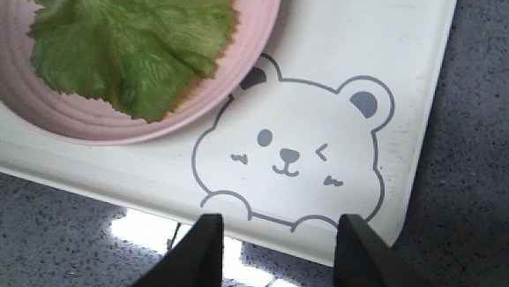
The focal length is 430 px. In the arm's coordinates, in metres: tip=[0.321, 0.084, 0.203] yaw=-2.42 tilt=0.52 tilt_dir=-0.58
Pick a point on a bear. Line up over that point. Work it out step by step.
Bear: at (288, 148)
Going straight down, the gripper lands at: (311, 216)
Gap right in the picture ~ -0.013 m
Gap up in the picture ~ 0.040 m
Picture right, in the arm's axes = (cos(yaw), sin(yaw)) = (cos(-2.42), sin(-2.42)) = (-0.751, -0.661)
Picture up, in the arm's axes = (-sin(yaw), cos(yaw)) = (0.661, -0.751)
Move = gap right * picture right + gap up * picture up = -0.013 * (-0.751, -0.661) + 0.040 * (0.661, -0.751) = (0.036, -0.021) m
Target = tip + move = (0.321, 0.084) + (0.036, -0.021) = (0.357, 0.063) m
Distance to move = sqrt(0.036**2 + (-0.021)**2) = 0.042 m
Lined up already (within 0.02 m)? 0.042 >= 0.02, so no
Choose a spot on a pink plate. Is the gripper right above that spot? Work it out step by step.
Pink plate: at (75, 119)
Going straight down, the gripper lands at: (311, 216)
Gap right in the picture ~ -0.142 m
Gap up in the picture ~ 0.055 m
Picture right, in the arm's axes = (cos(yaw), sin(yaw)) = (cos(-2.42), sin(-2.42)) = (-0.751, -0.661)
Picture up, in the arm's axes = (-sin(yaw), cos(yaw)) = (0.661, -0.751)
Move = gap right * picture right + gap up * picture up = -0.142 * (-0.751, -0.661) + 0.055 * (0.661, -0.751) = (0.143, 0.053) m
Target = tip + move = (0.321, 0.084) + (0.143, 0.053) = (0.464, 0.137) m
Distance to move = sqrt(0.143**2 + 0.053**2) = 0.153 m
Lined up (within 0.02 m)? 0.153 >= 0.02, so no
